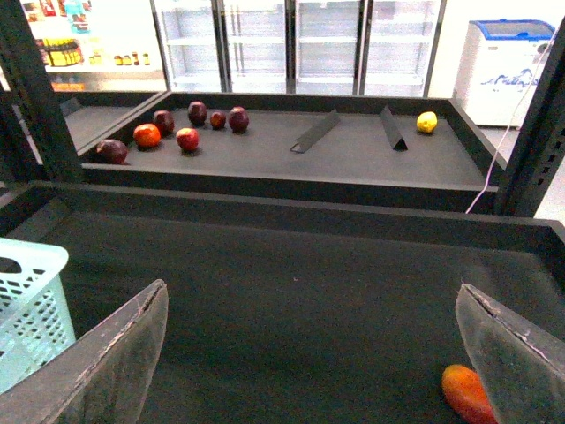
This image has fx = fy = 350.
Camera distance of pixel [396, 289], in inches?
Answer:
Approximately 26.0 inches.
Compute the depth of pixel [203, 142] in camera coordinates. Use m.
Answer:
Around 1.256 metres.
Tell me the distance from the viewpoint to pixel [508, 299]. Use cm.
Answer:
Close to 63.4 centimetres.
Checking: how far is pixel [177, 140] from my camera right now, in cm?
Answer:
Estimated at 118.6 centimetres.
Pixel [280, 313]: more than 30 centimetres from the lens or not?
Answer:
yes
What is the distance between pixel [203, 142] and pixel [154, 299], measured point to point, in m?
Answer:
Close to 1.227 metres.
